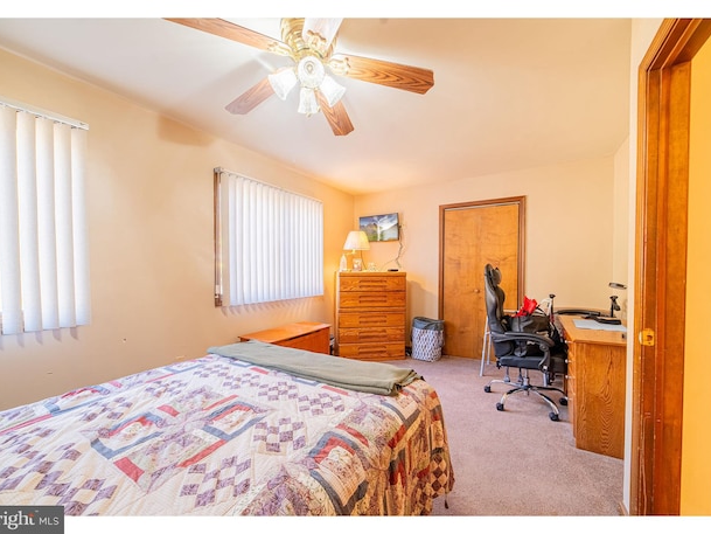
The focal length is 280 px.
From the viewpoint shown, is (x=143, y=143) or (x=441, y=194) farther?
(x=441, y=194)

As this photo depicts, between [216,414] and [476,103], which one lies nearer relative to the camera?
[216,414]

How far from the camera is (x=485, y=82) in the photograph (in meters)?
1.76

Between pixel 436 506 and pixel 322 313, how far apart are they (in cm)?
272

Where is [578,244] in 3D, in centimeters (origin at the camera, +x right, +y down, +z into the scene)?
(253, -25, 321)

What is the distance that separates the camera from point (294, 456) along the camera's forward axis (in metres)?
0.84

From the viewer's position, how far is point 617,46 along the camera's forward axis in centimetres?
147

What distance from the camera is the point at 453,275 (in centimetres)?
389

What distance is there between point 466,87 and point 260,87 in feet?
4.19

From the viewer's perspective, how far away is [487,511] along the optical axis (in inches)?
54.9

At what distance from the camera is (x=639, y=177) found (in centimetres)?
114

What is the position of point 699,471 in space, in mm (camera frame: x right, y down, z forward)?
(1287, 765, 1066)

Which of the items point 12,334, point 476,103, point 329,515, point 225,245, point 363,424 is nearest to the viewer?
point 329,515

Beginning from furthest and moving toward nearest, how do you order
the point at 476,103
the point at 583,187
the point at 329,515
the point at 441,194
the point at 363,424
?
the point at 441,194 → the point at 583,187 → the point at 476,103 → the point at 363,424 → the point at 329,515

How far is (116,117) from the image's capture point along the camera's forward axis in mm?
1902

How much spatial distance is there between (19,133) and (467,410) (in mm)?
3524

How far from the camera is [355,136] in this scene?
2498mm

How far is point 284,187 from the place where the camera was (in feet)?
10.7

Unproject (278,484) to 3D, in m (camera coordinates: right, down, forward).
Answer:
(-0.20, 0.57, 0.72)

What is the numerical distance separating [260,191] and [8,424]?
2.42m

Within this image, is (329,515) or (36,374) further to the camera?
(36,374)

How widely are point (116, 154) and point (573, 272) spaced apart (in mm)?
4446

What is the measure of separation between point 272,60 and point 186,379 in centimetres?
178
